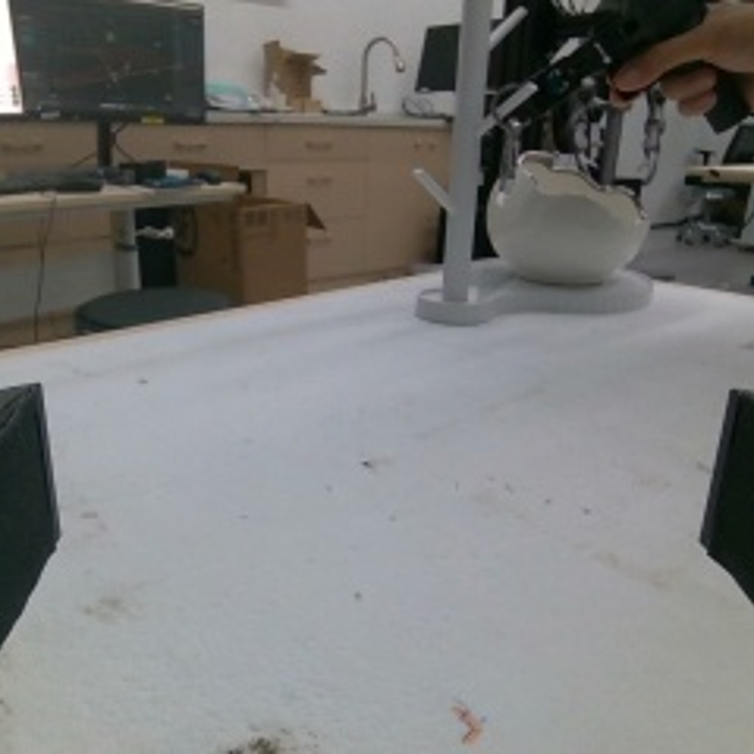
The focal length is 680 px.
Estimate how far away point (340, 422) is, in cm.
33.2
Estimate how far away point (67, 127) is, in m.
2.278
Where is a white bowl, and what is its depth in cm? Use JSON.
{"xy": [567, 224], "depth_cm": 54.1}
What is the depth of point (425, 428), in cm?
32.6
